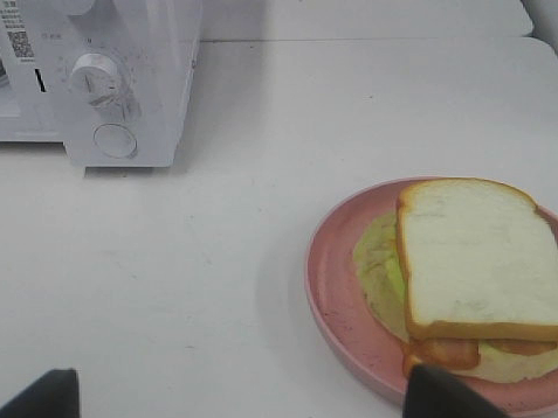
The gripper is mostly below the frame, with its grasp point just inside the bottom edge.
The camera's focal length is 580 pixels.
- how do i move the hand so it points straight at the microwave located at (85, 75), left/right and up/down
- left: 10.8 centimetres / up: 4.3 centimetres
- The pink plate located at (370, 350) sideways from the fingers: how far?
- right: 9.5 centimetres
- Is the sandwich located at (460, 271) left or right of the robot hand?
- right
